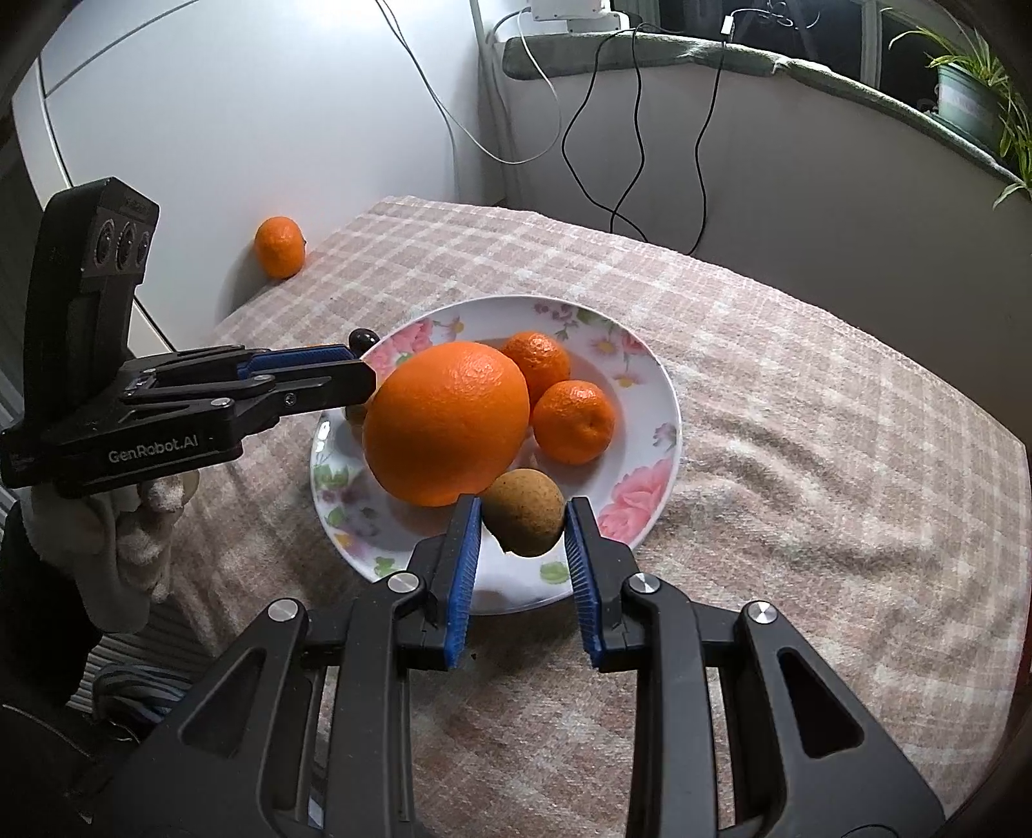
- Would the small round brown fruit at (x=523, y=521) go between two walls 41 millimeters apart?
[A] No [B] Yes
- B
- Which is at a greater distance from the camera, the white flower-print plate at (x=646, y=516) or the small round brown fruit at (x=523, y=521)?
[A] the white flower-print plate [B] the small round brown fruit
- A
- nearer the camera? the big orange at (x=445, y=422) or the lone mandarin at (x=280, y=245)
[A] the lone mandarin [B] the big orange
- B
